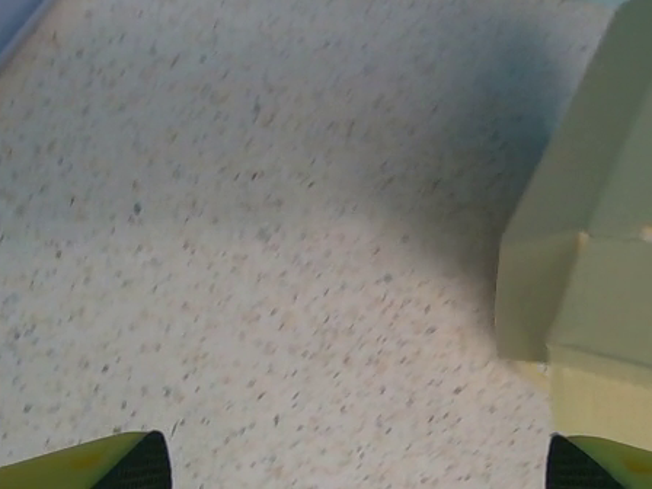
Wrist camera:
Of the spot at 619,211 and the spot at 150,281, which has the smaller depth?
spot at 619,211
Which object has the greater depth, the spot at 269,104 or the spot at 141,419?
spot at 269,104
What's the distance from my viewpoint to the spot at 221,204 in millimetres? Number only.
297
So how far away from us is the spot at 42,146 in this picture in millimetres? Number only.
276
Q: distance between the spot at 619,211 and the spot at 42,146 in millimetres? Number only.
253
